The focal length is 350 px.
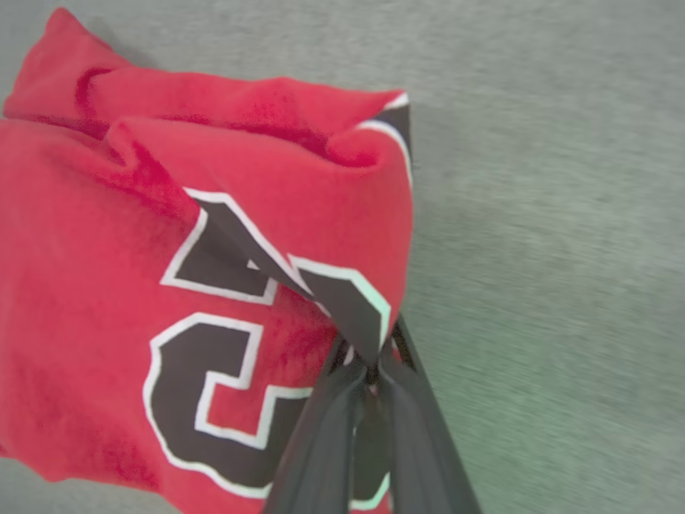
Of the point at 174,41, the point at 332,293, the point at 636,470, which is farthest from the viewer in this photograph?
the point at 174,41

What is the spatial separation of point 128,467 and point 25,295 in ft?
0.23

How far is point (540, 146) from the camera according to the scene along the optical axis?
0.12m

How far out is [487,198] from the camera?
0.414 feet

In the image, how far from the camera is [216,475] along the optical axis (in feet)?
0.30

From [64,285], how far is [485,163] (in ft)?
0.50

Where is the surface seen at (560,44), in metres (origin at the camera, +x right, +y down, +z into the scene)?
(0.082, -0.080, 0.125)

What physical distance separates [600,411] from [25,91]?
25.5 centimetres

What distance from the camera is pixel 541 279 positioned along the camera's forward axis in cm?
12.1

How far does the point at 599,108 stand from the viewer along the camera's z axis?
0.12 m

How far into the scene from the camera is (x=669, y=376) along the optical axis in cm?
11.2

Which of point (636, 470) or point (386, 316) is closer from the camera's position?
point (386, 316)

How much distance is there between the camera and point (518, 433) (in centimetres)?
12.2

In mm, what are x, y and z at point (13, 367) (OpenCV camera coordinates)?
(-116, 39, 126)

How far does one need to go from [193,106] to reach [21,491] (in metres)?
0.22

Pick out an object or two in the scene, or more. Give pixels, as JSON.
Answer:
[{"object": "garment", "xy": [120, 271]}]

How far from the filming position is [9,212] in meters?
0.13

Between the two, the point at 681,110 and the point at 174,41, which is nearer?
the point at 681,110
